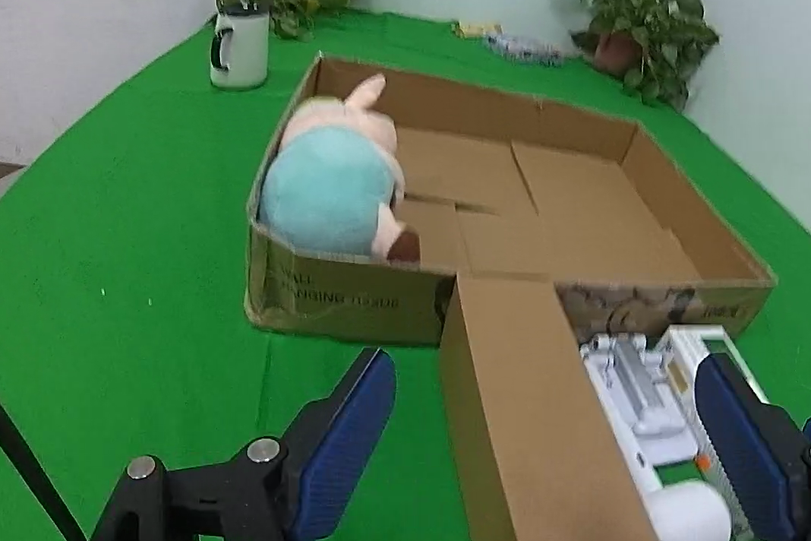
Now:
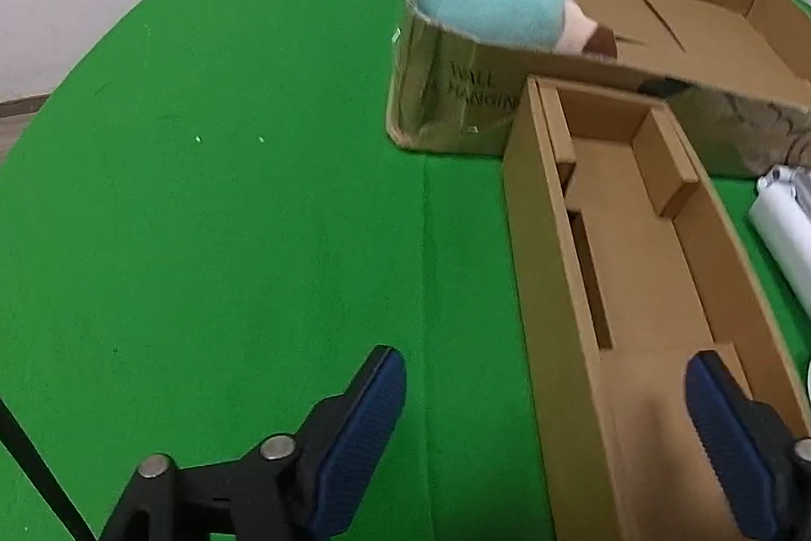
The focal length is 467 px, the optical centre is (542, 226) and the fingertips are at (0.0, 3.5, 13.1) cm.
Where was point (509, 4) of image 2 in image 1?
[327, 212]
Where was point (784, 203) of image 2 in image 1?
[594, 375]
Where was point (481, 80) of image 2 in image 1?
[302, 280]
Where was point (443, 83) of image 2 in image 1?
[277, 278]
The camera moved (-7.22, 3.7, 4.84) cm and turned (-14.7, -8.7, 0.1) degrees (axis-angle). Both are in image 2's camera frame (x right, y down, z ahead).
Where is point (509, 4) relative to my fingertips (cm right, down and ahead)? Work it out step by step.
Match in image 1: (327, 212)
Lens distortion: too large to triangulate
Estimated depth ≈ 21.7 cm
Right of the camera ≈ -1.6 cm
Down from the camera ≈ -11.2 cm
Offset = (right, down, depth) - fingertips = (-1.6, -11.2, 21.7) - (0.0, 3.5, 13.1) = (-1.6, -14.7, 8.6) cm
Is that point where the fingertips would close? no
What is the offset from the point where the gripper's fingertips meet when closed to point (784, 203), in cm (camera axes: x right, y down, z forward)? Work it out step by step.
Match in image 1: (594, 375)
Lens distortion: too large to triangulate
Estimated depth ≈ 26.2 cm
Right of the camera ≈ 15.0 cm
Down from the camera ≈ -1.5 cm
Offset = (right, down, depth) - fingertips = (15.0, -1.5, 26.2) - (0.0, 3.5, 13.1) = (15.0, -5.0, 13.1) cm
Is that point where the fingertips would close? no
